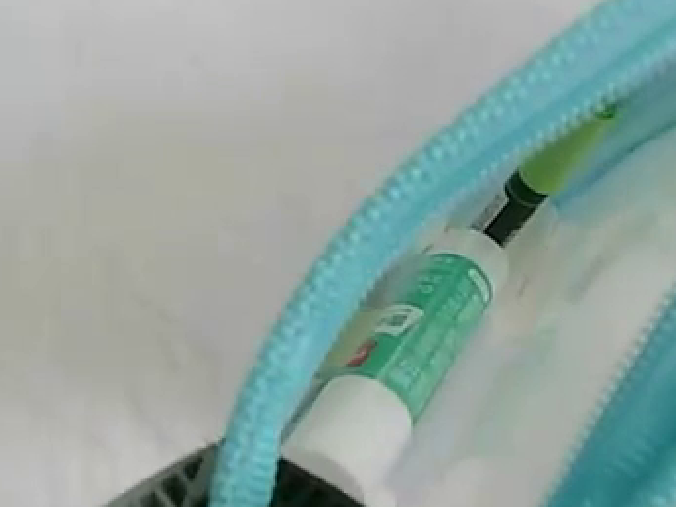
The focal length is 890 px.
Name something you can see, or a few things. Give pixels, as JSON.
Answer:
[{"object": "pouch", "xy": [675, 291]}, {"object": "green-tipped pen", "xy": [547, 175]}]

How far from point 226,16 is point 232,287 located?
0.363ft

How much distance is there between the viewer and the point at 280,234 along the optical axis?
334 millimetres

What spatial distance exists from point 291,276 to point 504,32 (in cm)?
12.3

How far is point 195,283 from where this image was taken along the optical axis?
0.331 metres

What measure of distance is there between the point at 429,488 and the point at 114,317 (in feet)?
0.431

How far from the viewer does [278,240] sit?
1.093ft

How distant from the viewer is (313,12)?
354mm

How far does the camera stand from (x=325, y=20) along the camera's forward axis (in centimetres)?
35.3

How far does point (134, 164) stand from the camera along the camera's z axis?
34.5cm

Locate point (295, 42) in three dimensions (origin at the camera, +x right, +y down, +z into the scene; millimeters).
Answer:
(-17, -83, 352)

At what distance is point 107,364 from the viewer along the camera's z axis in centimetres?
32.6

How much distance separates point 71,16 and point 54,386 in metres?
0.151

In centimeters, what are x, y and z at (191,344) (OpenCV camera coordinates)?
(-5.4, 3.4, 32.6)

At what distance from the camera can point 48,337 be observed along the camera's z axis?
1.082 ft
